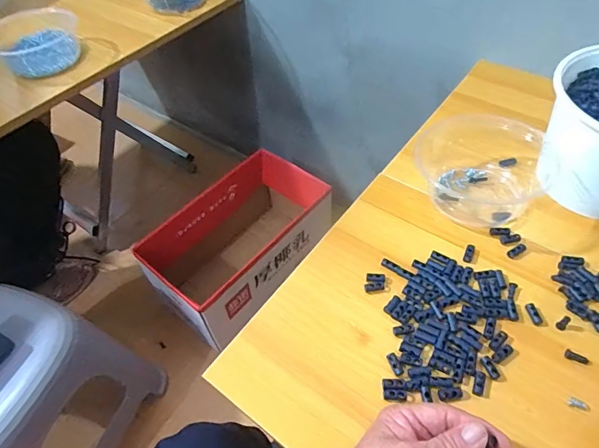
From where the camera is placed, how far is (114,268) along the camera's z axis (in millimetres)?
996

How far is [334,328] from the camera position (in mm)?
368

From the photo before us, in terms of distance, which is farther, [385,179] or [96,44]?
[96,44]

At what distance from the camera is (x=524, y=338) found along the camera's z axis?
34.8 centimetres

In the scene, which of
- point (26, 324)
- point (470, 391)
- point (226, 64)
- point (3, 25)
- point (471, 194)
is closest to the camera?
point (470, 391)

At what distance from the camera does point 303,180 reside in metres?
0.903

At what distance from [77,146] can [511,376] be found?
1340 millimetres

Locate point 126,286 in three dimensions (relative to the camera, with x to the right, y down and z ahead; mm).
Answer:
(-394, 141, 941)

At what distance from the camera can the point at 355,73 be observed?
2.576 feet

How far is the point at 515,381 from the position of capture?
1.078ft

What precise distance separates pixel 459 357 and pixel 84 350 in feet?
1.692

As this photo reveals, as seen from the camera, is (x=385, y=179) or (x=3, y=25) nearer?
(x=385, y=179)

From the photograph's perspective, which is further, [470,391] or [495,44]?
[495,44]

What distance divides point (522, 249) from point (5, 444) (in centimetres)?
63.6

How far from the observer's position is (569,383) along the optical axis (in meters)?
0.326

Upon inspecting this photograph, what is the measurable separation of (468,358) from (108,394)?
0.563m

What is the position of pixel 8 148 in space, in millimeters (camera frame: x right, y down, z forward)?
(-451, -117, 642)

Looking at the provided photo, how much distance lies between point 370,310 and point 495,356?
0.106m

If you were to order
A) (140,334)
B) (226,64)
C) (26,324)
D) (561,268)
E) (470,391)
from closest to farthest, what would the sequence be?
(470,391), (561,268), (26,324), (140,334), (226,64)

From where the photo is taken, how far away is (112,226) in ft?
3.464

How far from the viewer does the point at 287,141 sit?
103.5 centimetres

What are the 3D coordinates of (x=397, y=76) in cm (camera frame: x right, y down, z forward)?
(17.9, -26.9, 75.3)

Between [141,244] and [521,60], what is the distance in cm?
71.3
